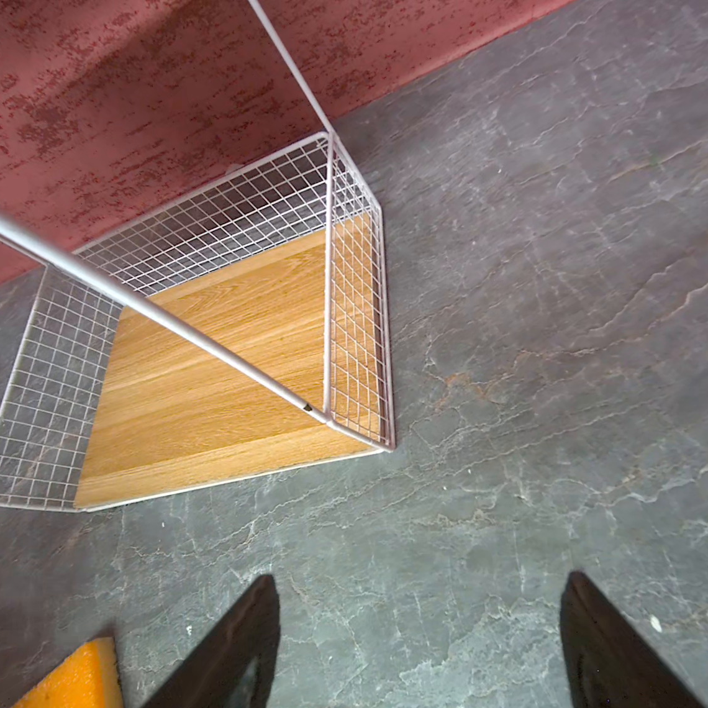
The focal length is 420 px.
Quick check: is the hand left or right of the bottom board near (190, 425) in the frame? right
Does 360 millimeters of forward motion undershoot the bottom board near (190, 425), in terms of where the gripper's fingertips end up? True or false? False.
